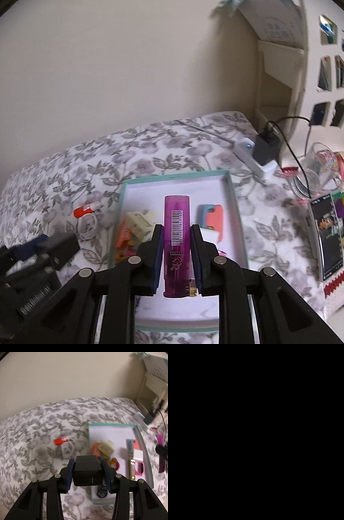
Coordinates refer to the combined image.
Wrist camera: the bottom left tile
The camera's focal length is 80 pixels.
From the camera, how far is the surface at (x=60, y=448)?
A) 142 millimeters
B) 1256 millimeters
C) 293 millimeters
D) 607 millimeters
C)
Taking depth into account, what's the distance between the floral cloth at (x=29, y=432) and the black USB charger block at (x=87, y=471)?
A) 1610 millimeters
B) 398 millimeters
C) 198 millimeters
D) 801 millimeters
B)
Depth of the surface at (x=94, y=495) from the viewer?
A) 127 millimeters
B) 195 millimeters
B)
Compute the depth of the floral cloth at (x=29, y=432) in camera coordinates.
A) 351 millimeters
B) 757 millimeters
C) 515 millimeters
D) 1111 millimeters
A)
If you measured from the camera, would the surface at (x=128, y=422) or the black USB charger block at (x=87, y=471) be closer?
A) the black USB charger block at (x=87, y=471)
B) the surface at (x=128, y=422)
A)
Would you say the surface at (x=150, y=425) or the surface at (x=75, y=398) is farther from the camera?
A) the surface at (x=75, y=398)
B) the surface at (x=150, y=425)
A)
